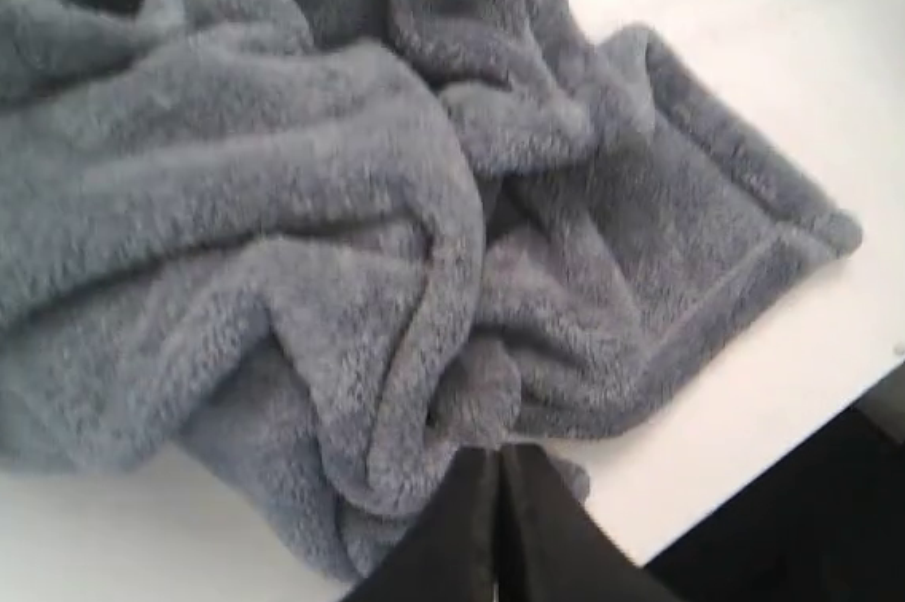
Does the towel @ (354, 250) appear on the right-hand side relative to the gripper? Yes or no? No
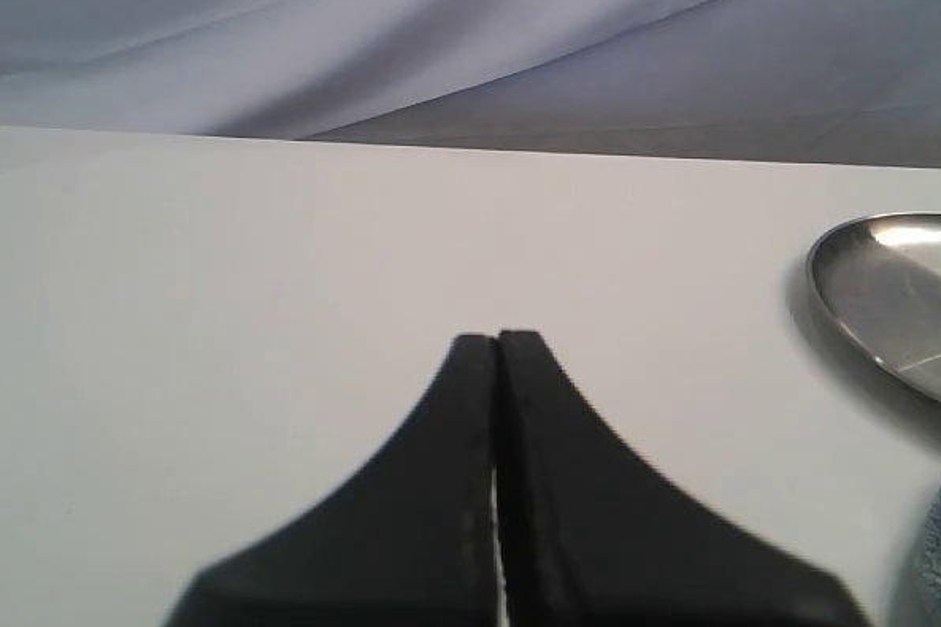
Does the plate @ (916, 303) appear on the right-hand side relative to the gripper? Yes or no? Yes
